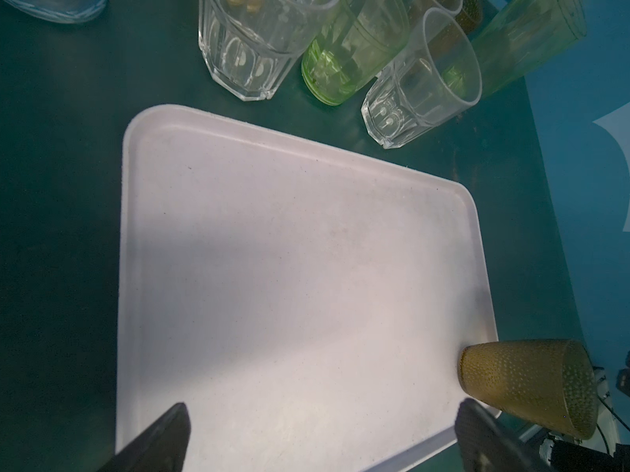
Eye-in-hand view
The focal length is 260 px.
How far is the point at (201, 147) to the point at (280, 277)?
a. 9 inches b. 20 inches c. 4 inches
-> c. 4 inches
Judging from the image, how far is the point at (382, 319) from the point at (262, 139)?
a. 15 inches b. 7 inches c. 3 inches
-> b. 7 inches
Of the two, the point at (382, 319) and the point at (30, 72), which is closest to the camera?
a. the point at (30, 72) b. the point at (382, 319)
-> a. the point at (30, 72)
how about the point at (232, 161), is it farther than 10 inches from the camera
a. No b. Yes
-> a. No
